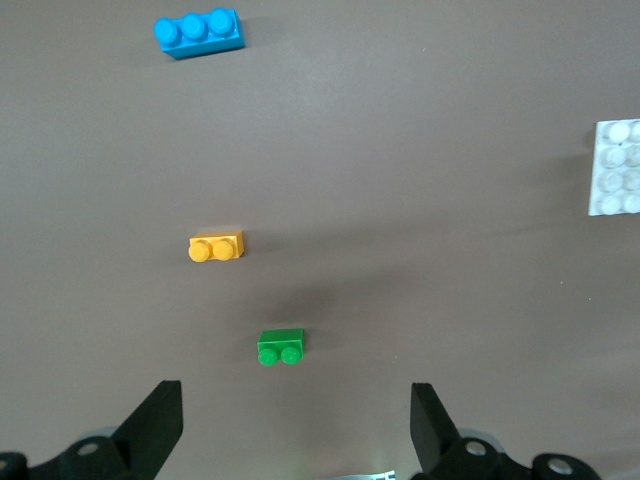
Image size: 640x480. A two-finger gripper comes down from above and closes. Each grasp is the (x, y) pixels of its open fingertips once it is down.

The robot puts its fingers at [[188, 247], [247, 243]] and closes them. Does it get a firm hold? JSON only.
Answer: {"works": true}

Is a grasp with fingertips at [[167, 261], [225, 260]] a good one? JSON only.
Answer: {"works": false, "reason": "slips"}

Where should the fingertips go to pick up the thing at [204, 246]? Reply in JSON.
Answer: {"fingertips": [[216, 226], [219, 262]]}

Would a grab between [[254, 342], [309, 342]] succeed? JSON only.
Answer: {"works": true}

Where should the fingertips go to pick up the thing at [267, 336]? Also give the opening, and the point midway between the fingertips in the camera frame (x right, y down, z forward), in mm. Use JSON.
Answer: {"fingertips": [[251, 345], [312, 343]], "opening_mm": 88, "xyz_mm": [-59, 144, 557]}

